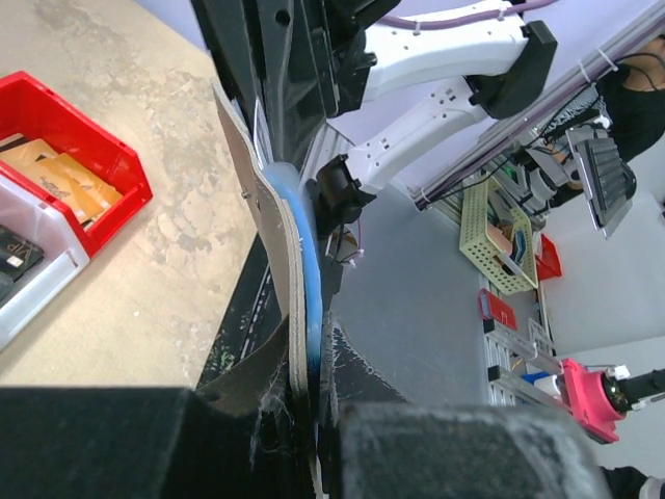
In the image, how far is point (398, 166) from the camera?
57.4cm

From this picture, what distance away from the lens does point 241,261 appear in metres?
0.594

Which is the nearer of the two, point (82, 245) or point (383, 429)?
point (383, 429)

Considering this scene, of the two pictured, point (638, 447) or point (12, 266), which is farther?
point (638, 447)

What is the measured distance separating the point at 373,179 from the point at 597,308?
2747mm

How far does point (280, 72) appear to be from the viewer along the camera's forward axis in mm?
202

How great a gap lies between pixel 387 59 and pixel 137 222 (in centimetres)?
36.7

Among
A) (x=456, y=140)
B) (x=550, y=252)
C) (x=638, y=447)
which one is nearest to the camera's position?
(x=456, y=140)

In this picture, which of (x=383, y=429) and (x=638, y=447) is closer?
(x=383, y=429)

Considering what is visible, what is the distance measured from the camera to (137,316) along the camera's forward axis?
46.6cm

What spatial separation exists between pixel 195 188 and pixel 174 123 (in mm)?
124

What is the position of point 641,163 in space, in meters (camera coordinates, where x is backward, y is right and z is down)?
(-2.550, 1.940, -0.570)

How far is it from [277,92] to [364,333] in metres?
0.517

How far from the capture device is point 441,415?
3.2 cm

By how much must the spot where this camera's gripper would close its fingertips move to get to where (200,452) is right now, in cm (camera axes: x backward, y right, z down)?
(11.2, -0.4, -0.7)

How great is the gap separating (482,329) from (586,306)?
2345 millimetres

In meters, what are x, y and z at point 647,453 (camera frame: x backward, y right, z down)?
(-1.868, 1.448, 0.936)

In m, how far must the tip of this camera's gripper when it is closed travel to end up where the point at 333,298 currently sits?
0.514

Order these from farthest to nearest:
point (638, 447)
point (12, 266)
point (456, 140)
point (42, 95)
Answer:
point (638, 447)
point (456, 140)
point (42, 95)
point (12, 266)

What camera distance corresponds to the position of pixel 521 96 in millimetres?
469

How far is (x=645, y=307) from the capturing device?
2420 millimetres

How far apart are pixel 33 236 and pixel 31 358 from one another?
0.123 m

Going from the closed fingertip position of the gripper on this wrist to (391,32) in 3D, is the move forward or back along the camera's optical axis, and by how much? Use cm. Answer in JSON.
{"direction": "forward", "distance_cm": 22.4}

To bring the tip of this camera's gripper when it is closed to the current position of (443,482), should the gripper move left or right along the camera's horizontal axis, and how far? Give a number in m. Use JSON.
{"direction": "right", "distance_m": 0.016}

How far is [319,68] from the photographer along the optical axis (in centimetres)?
24.4

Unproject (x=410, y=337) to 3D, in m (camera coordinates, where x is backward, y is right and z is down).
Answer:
(-0.733, 0.133, 0.153)

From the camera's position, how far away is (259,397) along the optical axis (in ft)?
0.235
